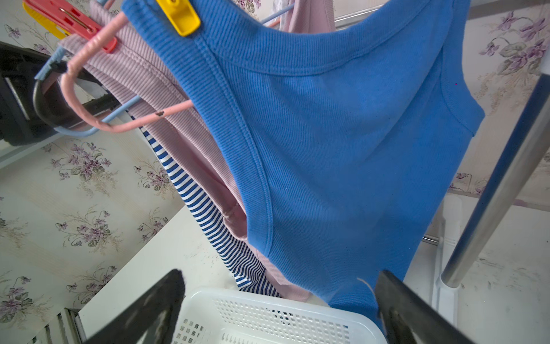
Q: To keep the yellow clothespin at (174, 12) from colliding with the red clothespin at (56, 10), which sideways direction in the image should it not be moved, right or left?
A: Left
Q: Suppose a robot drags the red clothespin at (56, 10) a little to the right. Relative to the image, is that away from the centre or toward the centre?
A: Toward the centre
